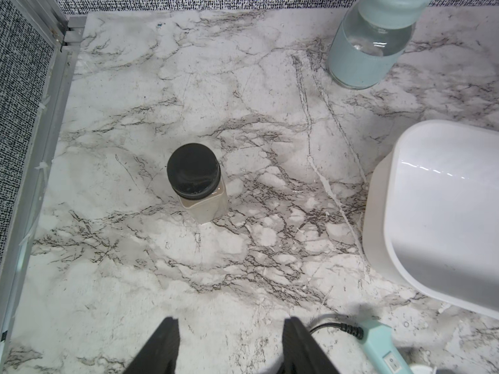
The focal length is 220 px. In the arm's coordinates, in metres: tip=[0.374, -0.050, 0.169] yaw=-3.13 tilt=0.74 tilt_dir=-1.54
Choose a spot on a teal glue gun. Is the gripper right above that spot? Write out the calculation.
Teal glue gun: pixel (383, 354)
Where the gripper would land: (229, 291)
Offset right in the picture ≈ 0.148 m
Offset up in the picture ≈ -0.051 m
Picture right, in the arm's axes = (cos(yaw), sin(yaw)) = (cos(-3.13), sin(-3.13)) = (-1.000, -0.012)
Picture up, in the arm's axes = (-sin(yaw), cos(yaw)) = (0.012, -1.000)
Move = offset right × picture right + offset up × picture up = 0.148 × (-1.000, -0.012) + (-0.051) × (0.012, -1.000) = (-0.149, 0.049) m
New position = tip + move = (0.374, -0.050) + (-0.149, 0.049) = (0.225, -0.001) m
Distance to move = √((-0.149)² + 0.049²) = 0.157 m
Lined up (within 0.02 m)? 0.157 ≥ 0.02, so no
